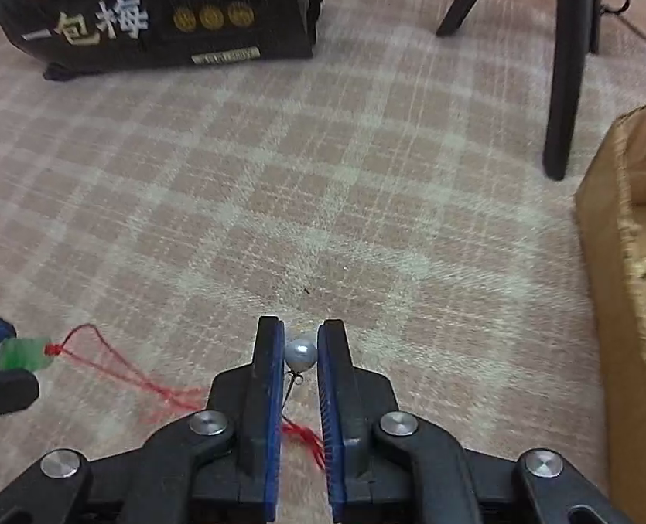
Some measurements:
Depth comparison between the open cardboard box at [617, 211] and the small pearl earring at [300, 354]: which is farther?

The open cardboard box

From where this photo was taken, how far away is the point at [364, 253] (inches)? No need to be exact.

8 in

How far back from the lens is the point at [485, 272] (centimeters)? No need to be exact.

20 cm

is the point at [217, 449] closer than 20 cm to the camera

Yes

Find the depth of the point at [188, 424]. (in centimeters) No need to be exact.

8 cm

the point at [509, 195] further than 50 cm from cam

No

